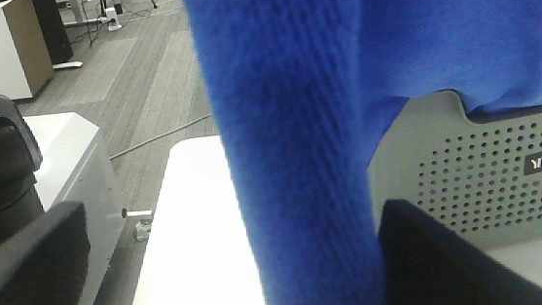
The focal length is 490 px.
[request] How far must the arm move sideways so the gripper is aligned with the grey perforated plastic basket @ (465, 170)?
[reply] Something like 198 mm to the right.
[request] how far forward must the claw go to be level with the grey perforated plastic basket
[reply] About 253 mm, forward only.
